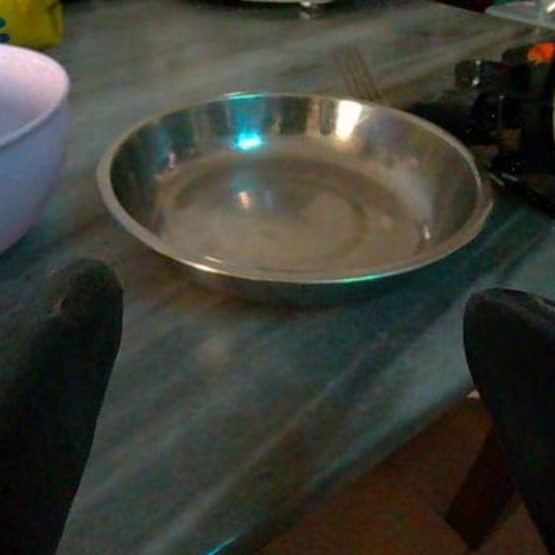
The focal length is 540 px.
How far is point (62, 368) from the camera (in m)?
0.074
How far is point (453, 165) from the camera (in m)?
0.231
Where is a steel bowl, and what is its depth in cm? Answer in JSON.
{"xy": [291, 193], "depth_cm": 25.2}
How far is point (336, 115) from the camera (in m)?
0.273
